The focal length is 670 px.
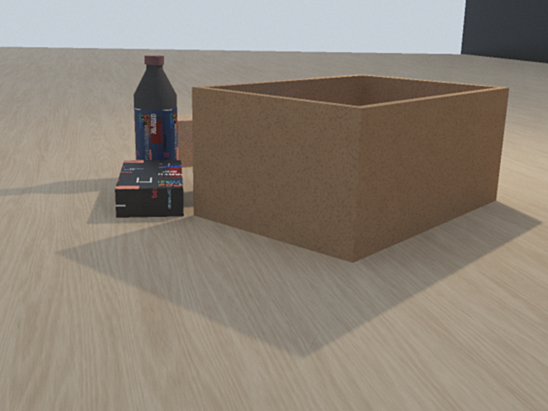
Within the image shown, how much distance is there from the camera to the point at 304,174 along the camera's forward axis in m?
0.759

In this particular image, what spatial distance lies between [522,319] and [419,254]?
0.596 feet

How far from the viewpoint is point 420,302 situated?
0.635m

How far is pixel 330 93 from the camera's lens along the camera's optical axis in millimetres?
1057

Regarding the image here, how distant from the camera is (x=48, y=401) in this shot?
462mm

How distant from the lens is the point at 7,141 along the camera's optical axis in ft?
4.539

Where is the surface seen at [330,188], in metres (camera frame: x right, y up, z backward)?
(0.062, 0.019, -0.737)

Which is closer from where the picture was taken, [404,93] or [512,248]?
[512,248]

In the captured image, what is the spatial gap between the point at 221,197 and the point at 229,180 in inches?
1.12

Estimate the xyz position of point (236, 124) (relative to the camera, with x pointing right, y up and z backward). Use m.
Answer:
(-0.045, 0.099, -0.815)

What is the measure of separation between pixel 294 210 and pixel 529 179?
56.7cm

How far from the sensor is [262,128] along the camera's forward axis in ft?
2.585

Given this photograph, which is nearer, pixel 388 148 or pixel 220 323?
pixel 220 323

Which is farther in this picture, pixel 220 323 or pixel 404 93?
pixel 404 93

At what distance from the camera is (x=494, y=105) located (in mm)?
939

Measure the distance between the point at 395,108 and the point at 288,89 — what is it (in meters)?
0.271

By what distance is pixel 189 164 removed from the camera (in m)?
1.189
